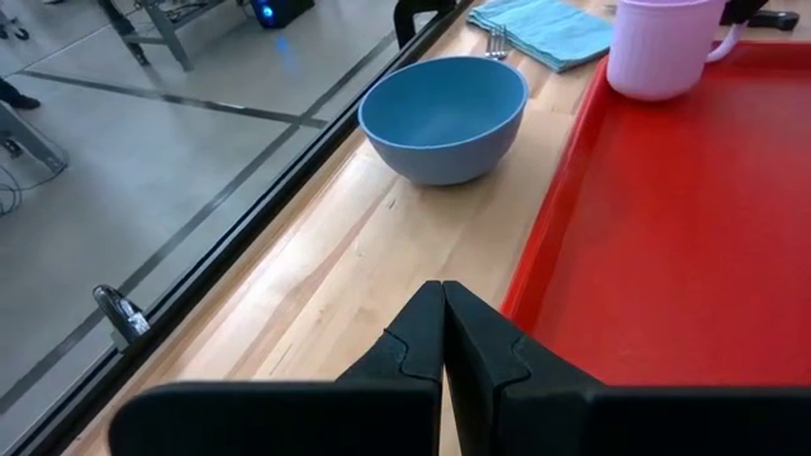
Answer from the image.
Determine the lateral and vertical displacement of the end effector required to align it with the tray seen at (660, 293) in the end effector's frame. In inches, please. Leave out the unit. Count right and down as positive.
(6.4, 3.2)
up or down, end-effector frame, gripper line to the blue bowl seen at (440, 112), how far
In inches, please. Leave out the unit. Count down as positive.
-1.0
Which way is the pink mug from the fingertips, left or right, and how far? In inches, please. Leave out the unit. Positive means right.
8.5
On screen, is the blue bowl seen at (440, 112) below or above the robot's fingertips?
above
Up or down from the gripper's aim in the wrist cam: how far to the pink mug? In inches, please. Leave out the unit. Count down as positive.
-4.0
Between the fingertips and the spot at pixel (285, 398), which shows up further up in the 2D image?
the fingertips
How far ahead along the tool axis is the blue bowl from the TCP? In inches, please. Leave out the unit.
14.1
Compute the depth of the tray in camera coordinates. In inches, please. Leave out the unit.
11.0
